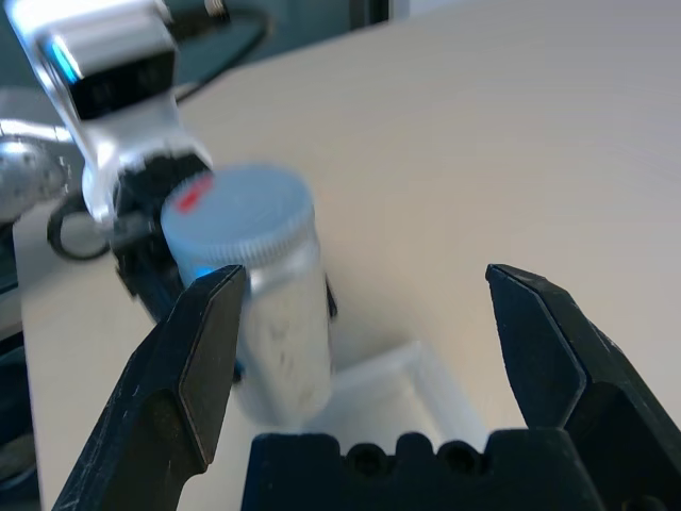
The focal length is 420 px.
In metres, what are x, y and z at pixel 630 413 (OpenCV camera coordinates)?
(0.050, 0.027, 0.070)

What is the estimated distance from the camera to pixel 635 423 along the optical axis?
2.72 inches

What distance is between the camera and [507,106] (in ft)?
1.756

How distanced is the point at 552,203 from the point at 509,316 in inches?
13.13

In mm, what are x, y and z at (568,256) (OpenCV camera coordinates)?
(195, 0, 347)

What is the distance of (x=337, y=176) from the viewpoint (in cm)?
45.9

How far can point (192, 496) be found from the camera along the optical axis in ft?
0.784

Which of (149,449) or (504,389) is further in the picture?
(504,389)

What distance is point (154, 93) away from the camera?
0.183 meters

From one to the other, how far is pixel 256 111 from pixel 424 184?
28.6cm

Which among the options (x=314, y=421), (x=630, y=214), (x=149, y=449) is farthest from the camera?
(x=630, y=214)

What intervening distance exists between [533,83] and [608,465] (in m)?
0.613

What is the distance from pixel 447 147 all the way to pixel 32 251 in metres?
0.446

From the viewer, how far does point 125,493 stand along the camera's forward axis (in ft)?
0.216

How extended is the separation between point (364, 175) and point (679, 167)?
316 millimetres

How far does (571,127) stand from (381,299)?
34.1 centimetres

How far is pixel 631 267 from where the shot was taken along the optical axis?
333 mm

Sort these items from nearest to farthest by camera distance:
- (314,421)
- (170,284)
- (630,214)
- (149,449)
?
(149,449), (170,284), (314,421), (630,214)

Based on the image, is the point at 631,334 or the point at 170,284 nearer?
the point at 170,284

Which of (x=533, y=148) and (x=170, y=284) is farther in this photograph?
(x=533, y=148)

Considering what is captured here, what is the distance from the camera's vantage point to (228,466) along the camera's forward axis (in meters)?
0.250

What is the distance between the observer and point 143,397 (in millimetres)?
75

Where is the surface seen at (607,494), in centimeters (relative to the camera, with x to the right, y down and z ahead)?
(4.9, 4.3, 7.5)
